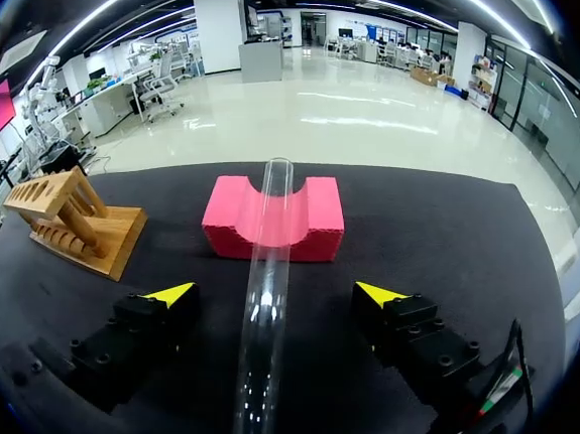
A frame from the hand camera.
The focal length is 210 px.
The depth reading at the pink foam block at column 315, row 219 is 4.6 in.
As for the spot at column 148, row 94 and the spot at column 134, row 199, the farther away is the spot at column 148, row 94.
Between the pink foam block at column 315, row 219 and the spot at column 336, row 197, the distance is 0.8 in.
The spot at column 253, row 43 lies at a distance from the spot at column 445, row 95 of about 170.7 in.
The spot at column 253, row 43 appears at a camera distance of 100.5 in.
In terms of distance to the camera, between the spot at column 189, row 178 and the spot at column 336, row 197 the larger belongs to the spot at column 189, row 178.
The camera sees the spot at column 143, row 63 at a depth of 101.9 in.
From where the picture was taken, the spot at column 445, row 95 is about 133.4 in away.
